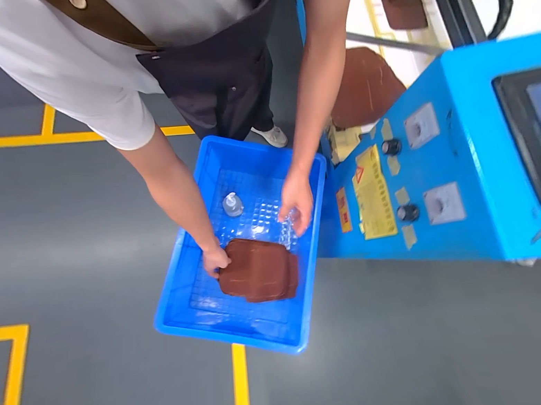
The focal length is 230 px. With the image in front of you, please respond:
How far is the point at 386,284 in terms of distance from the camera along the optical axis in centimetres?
150.4

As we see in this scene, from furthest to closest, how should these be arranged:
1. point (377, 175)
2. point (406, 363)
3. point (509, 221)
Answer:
point (406, 363), point (377, 175), point (509, 221)

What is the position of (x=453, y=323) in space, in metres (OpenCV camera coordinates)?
(1.050, 0.695, 1.326)

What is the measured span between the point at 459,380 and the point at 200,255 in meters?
1.468

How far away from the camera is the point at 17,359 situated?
101.2 cm

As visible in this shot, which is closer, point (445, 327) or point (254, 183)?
point (254, 183)

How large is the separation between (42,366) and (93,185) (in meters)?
1.082

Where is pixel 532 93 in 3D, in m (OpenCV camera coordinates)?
(0.274, -0.115, 0.242)

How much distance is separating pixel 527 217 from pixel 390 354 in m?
1.480

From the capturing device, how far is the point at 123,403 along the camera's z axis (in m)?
1.276

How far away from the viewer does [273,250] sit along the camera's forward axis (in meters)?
0.721

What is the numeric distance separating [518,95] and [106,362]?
1.878 metres

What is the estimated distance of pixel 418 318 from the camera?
4.566 ft

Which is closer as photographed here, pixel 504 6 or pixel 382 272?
pixel 504 6

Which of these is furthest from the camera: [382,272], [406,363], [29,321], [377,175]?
[382,272]

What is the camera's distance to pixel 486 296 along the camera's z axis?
1.307 m

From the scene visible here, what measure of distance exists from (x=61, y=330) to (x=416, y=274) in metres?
2.041

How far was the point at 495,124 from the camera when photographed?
24.9 cm

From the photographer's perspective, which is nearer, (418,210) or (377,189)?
(418,210)

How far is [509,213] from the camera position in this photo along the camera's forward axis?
229mm

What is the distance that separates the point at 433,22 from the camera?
0.680 metres

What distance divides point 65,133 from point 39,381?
4.095 ft

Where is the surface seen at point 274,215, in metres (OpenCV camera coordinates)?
(0.015, 0.045, 0.794)
